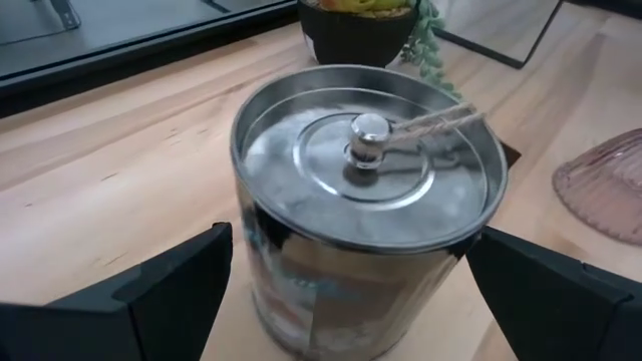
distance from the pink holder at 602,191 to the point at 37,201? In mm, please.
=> Around 318 millimetres.
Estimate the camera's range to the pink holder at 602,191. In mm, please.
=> Close to 191 millimetres.
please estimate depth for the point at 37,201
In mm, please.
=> Somewhere near 170 millimetres.
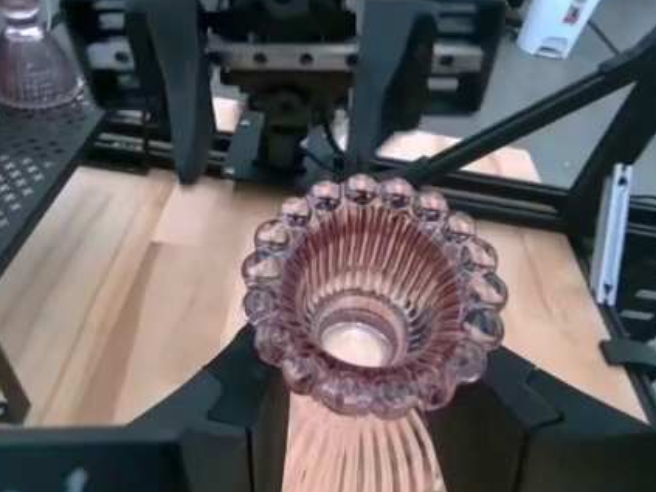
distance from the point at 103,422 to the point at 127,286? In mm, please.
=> Around 134 millimetres.
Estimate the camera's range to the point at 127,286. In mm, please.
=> Close to 459 millimetres.
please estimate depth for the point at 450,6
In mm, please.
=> Somewhere near 196 millimetres.
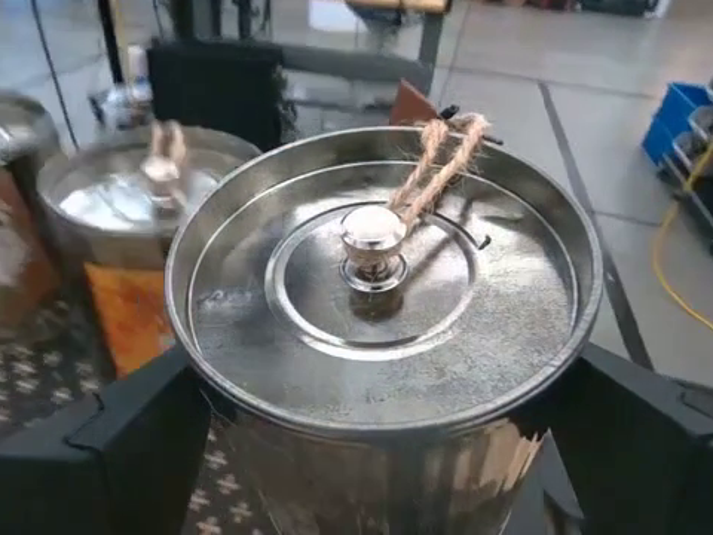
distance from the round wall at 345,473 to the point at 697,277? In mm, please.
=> Around 2666 millimetres.
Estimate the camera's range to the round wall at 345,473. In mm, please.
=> Close to 80 millimetres.
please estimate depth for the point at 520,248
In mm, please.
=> Somewhere near 110 millimetres.
